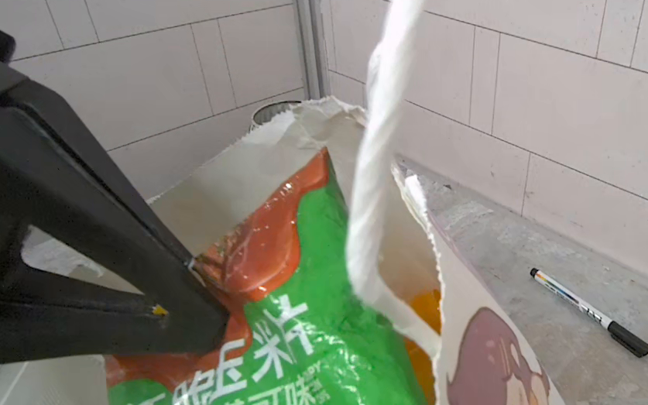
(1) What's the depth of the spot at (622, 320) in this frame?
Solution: 45.5 cm.
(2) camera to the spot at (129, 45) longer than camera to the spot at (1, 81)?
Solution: Yes.
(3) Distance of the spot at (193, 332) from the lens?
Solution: 17.5 cm.
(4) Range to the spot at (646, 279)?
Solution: 49.5 cm.
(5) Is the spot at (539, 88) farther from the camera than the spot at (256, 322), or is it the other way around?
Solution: The spot at (539, 88).
